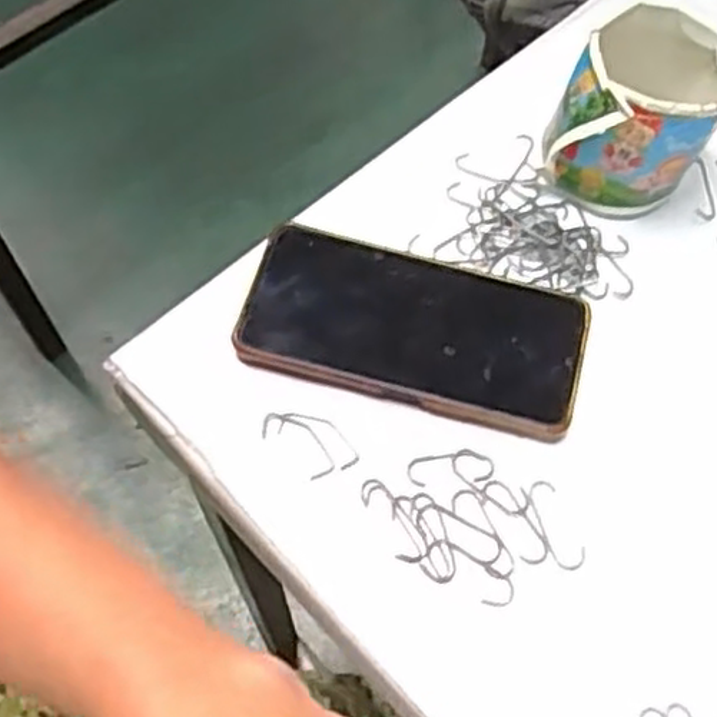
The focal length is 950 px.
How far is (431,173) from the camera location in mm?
530

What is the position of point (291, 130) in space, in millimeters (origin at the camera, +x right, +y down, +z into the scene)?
(-120, -409, 1713)

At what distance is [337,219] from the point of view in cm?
51.0

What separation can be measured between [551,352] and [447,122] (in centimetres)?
16.6

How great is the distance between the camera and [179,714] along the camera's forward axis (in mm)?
287

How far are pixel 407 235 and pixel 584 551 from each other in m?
0.19

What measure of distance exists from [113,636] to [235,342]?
19.6 centimetres

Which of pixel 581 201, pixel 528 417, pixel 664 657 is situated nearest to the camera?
pixel 664 657

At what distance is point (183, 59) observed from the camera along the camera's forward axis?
5.504 feet

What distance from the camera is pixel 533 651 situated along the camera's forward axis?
42.0 cm

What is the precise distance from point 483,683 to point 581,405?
0.14 metres

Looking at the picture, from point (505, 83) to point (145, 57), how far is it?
1.24 m

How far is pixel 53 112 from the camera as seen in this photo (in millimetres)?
1631

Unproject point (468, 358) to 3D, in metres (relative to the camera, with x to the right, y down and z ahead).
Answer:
(0.055, 0.000, 0.470)

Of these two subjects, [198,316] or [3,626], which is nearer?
[3,626]

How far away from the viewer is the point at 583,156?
1.626 ft

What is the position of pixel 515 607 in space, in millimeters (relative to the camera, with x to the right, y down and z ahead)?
(71, 112, 427)

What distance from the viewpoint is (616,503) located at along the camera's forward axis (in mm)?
449

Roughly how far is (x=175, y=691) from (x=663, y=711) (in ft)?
0.74

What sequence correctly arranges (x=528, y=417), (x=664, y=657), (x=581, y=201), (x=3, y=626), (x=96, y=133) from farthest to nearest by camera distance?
(x=96, y=133)
(x=581, y=201)
(x=528, y=417)
(x=664, y=657)
(x=3, y=626)

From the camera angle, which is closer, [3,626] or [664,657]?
[3,626]

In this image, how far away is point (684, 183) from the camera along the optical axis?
52.6cm

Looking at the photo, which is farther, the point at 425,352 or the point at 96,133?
the point at 96,133
